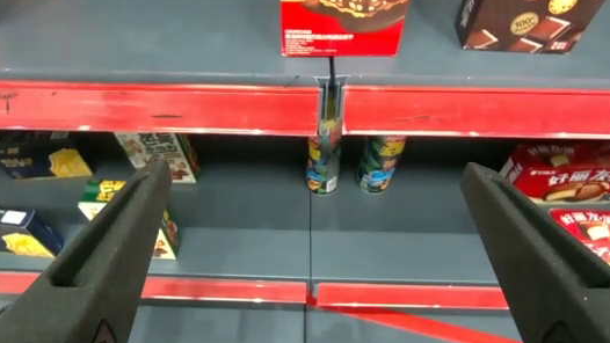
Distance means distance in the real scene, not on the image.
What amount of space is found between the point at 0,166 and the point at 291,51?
2.374 ft

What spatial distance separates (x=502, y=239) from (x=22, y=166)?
2.698 feet

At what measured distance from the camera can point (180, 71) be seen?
30.3 centimetres

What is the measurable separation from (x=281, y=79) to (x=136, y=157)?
1.467 feet

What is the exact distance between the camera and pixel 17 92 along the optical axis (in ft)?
0.980

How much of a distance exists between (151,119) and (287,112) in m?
0.115

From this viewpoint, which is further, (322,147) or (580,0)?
(322,147)

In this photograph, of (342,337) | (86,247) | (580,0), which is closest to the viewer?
(86,247)

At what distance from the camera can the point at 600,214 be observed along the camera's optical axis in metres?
0.578

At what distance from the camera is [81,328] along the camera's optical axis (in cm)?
6.8

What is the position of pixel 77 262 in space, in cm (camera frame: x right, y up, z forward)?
(-5.0, -2.0, 8.1)

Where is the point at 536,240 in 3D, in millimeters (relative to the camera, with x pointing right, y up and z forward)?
(57, -17, 92)

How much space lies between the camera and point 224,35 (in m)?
0.337

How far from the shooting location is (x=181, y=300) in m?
0.925

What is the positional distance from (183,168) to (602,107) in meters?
0.594

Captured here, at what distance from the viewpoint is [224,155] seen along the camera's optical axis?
75.4 centimetres

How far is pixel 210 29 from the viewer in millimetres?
341

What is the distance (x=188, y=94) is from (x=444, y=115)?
214 mm

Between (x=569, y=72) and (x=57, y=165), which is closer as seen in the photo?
(x=569, y=72)

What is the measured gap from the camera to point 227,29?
0.342 m

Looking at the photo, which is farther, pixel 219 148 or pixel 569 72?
pixel 219 148

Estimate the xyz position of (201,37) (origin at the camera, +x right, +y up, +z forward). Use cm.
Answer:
(-9.1, 11.8, 33.3)

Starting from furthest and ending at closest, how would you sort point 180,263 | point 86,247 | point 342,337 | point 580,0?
point 342,337 > point 180,263 > point 580,0 > point 86,247
